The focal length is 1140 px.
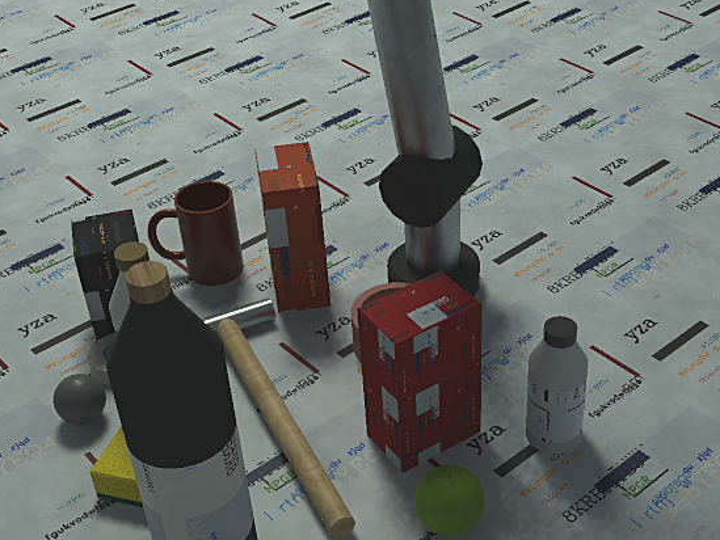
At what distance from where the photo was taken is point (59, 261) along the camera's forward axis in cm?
137.9

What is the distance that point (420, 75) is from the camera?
111.9cm

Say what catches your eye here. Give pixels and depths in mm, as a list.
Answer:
- ball (79,399): 1120 mm
- hammer (280,412): 1111 mm
- mug (203,232): 1278 mm
- box (421,368): 1008 mm

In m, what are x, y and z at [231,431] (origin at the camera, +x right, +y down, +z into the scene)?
(-0.102, 0.128, 0.903)

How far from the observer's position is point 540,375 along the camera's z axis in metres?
1.03

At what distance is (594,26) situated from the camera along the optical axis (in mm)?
1806

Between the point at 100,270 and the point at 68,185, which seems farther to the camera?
the point at 68,185

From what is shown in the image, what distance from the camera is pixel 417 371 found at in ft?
3.30

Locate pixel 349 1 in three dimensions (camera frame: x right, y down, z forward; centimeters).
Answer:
(-1.7, -45.0, 192.9)

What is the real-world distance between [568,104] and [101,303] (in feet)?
2.45

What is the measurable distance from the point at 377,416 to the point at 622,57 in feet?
2.90

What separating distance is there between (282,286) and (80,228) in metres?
0.22

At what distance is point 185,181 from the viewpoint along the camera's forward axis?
4.941 feet

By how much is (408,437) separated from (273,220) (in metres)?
0.29

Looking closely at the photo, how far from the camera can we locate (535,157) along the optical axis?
1.50 metres

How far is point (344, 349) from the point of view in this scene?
121.9 centimetres

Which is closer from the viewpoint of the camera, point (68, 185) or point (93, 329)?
point (93, 329)
